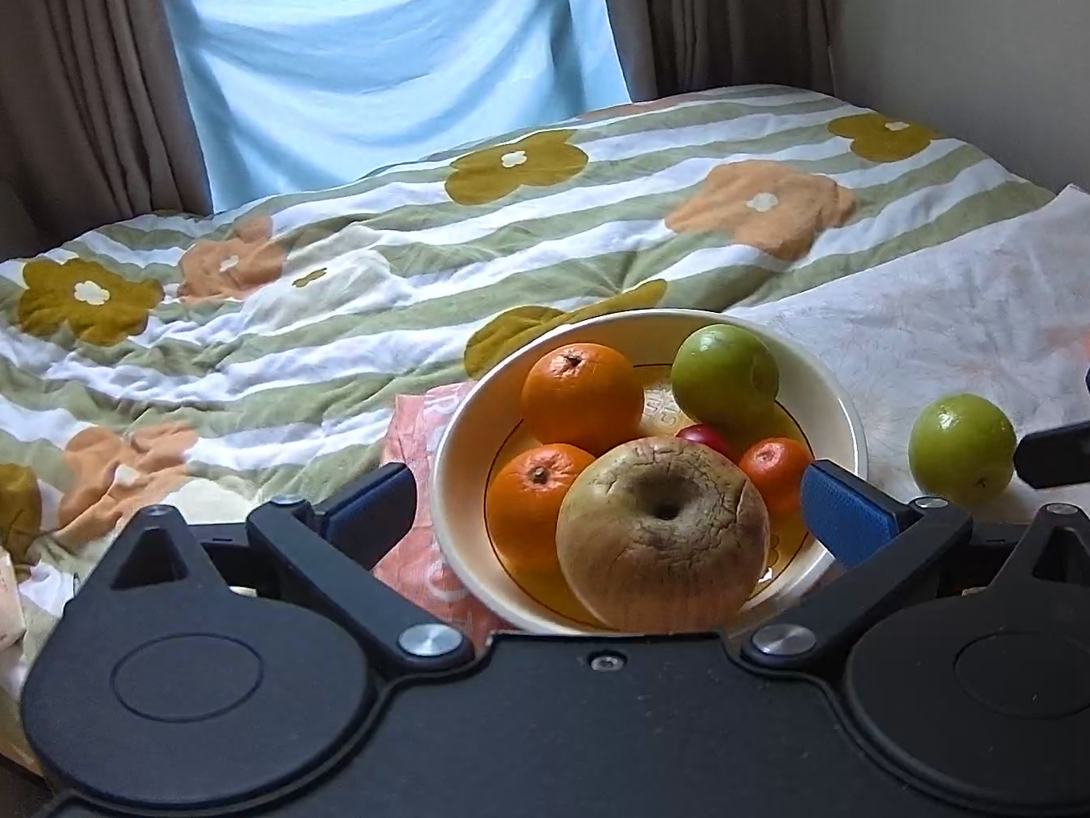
Assuming x increases rightward, does the green apple have a larger x-coordinate than the image's centre pixel?

Yes

Which half of the photo would you search to find the green apple, right or left?

Right

